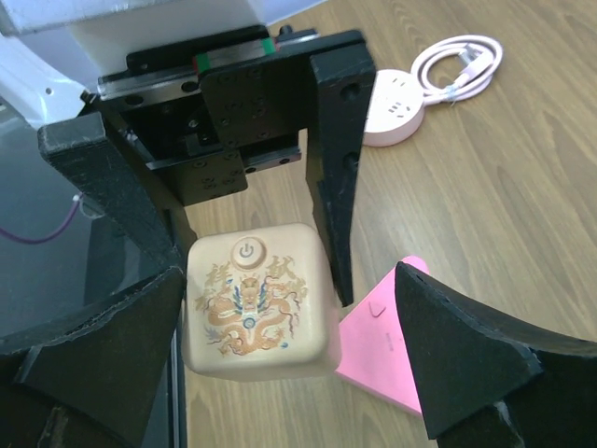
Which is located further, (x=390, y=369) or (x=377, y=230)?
(x=377, y=230)

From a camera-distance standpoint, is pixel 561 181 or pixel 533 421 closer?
pixel 533 421

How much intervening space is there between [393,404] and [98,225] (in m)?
0.467

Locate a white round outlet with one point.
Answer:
[396, 106]

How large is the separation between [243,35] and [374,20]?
0.515 m

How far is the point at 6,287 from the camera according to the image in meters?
0.545

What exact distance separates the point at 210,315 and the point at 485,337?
3.92 inches

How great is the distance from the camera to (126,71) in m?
0.126

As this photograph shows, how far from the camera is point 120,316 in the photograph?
0.100 m

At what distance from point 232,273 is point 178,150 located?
6.3 cm

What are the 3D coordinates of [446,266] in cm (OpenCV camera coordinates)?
(14.7, 4.0, 37.0)

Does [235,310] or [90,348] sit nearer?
[90,348]

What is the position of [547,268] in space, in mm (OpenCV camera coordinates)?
(231, 39, 341)

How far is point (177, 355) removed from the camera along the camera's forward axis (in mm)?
420

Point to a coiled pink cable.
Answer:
(462, 65)

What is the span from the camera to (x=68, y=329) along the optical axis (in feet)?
0.282

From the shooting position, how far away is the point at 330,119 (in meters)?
0.134

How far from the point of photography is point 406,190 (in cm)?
41.9

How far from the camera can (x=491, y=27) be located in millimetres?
482
